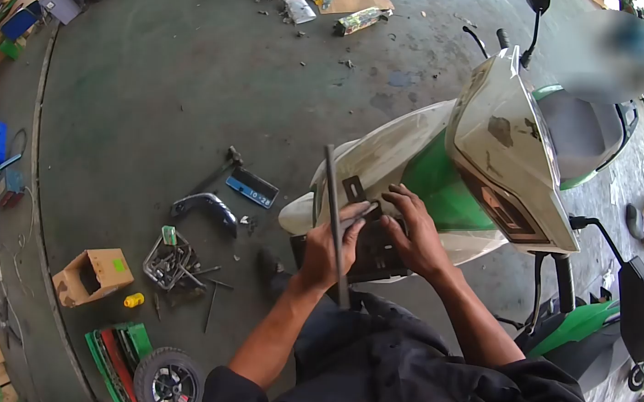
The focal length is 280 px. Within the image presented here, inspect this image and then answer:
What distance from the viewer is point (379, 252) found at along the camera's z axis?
61.6 centimetres

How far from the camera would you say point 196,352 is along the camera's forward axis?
4.265ft

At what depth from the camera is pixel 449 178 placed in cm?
53.6

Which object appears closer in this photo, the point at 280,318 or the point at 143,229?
the point at 280,318

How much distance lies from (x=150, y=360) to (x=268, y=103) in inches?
56.96

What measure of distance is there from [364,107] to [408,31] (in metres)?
0.753

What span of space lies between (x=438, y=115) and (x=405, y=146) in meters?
0.111

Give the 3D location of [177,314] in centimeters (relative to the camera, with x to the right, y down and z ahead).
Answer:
(-78.2, 61.4, 129.7)

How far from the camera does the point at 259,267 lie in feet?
4.497

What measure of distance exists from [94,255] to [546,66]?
3.777m

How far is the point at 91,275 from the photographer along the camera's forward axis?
1.045 m

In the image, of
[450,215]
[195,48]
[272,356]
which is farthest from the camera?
[195,48]

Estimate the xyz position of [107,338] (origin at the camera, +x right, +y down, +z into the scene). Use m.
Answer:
(-1.158, 0.743, 1.059)

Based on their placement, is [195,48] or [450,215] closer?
[450,215]

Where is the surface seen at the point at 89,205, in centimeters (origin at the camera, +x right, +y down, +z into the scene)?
(-145.5, 1.5, 132.8)

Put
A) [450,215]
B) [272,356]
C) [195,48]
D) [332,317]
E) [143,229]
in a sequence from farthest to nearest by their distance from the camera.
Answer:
1. [195,48]
2. [143,229]
3. [332,317]
4. [450,215]
5. [272,356]

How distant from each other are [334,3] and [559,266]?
1979 mm

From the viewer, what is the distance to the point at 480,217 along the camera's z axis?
0.536 meters

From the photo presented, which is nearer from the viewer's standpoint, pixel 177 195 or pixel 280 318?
pixel 280 318

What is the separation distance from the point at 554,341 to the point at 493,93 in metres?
1.209

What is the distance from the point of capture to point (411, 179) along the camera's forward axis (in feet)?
1.864

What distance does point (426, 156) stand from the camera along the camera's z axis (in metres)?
0.562

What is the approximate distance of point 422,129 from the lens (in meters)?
0.590
